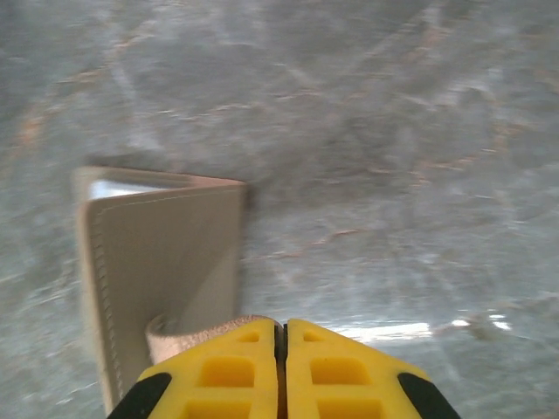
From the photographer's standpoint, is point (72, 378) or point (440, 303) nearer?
point (440, 303)

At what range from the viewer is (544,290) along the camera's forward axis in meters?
0.137

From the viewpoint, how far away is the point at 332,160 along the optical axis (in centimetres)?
14.6

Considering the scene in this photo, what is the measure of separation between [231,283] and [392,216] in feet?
0.259

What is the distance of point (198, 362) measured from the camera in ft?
0.221

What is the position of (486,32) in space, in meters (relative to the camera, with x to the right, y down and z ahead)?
(0.075, -0.065, 0.125)

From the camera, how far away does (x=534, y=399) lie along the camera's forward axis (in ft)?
0.480

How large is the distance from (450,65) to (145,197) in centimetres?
12.0

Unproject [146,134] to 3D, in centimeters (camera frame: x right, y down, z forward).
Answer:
(-6.5, -3.4, 16.2)

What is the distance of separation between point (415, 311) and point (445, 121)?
8.2cm

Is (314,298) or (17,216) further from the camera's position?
(17,216)

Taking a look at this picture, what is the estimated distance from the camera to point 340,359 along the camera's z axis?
6.9 cm

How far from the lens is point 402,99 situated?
0.445ft

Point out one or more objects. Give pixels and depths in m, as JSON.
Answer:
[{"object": "card holder", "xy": [166, 253], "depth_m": 0.108}]

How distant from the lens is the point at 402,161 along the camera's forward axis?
0.140 meters

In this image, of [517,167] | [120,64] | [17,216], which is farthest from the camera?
[17,216]

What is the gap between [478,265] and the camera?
0.141 m

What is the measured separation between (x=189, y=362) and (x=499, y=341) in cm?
13.8
